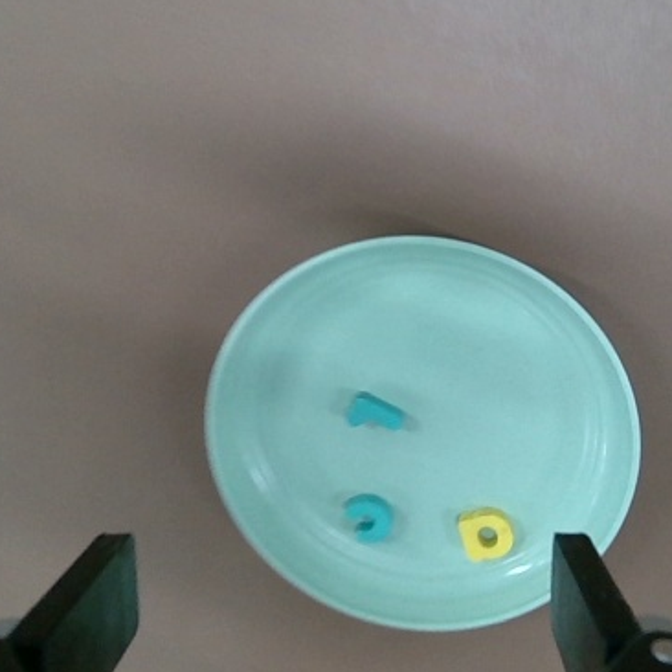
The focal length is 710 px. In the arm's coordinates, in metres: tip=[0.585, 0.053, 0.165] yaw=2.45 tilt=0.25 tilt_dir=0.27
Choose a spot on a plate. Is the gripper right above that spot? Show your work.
Plate: at (533, 364)
Spot straight below the gripper: (423, 304)
Error right in the picture ≈ 0.051 m
Error up in the picture ≈ -0.027 m
Picture right, in the arm's axes = (cos(yaw), sin(yaw)) = (cos(2.45), sin(2.45)) = (-0.770, 0.638)
Picture up, in the arm's axes = (-sin(yaw), cos(yaw)) = (-0.638, -0.770)
Move = error right × picture right + error up × picture up = 0.051 × (-0.770, 0.638) + (-0.027) × (-0.638, -0.770) = (-0.022, 0.053) m
New position = tip + move = (0.585, 0.053) + (-0.022, 0.053) = (0.563, 0.106) m
Distance to move = √((-0.022)² + 0.053²) = 0.057 m
Lined up (within 0.02 m)? 0.057 ≥ 0.02, so no
